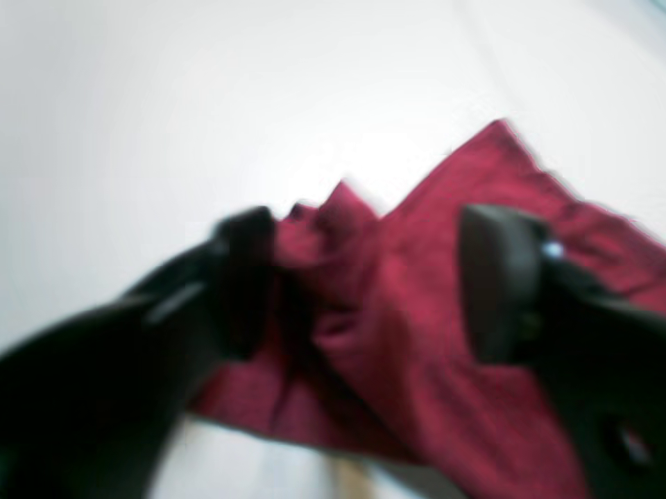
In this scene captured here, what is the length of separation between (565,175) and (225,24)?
243 mm

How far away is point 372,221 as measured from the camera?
207mm

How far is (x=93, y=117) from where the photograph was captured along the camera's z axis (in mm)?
203

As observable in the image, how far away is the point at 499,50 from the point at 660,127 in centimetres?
15.5

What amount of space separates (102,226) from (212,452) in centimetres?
11.3

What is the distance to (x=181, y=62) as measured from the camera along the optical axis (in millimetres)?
223

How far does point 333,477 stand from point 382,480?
23mm

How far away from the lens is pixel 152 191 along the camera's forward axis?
0.195 meters

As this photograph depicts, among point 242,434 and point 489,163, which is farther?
point 489,163

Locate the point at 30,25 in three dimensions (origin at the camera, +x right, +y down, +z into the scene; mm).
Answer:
(-160, -119, 215)

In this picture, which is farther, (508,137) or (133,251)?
(508,137)

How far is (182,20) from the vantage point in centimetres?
23.4

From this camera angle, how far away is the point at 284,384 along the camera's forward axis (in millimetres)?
175

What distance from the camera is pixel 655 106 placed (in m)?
0.297

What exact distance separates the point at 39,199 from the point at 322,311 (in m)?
0.139

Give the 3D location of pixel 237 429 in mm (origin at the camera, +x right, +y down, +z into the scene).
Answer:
(-40, 77, 165)

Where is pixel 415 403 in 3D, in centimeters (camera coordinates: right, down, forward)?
(4.0, 7.4, 17.6)

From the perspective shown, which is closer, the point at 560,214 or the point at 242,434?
the point at 242,434

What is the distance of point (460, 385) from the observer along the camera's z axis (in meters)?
0.182

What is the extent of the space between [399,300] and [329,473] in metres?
0.085

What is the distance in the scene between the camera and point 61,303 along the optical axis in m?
0.172
